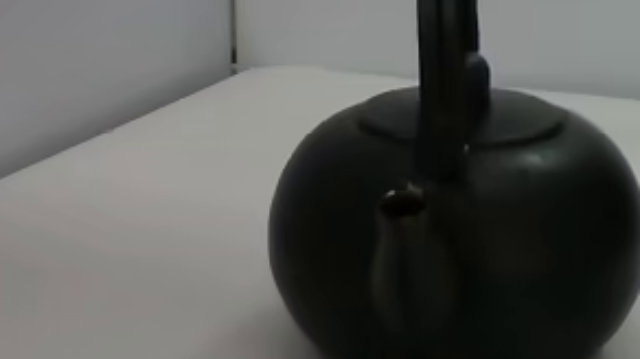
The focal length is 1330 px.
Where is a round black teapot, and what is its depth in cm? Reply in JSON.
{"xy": [461, 224], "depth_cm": 39.7}
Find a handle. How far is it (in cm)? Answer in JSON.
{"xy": [454, 82], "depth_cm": 40.0}
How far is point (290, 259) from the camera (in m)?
0.439
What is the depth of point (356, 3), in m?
0.901
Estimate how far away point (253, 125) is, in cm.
79.1
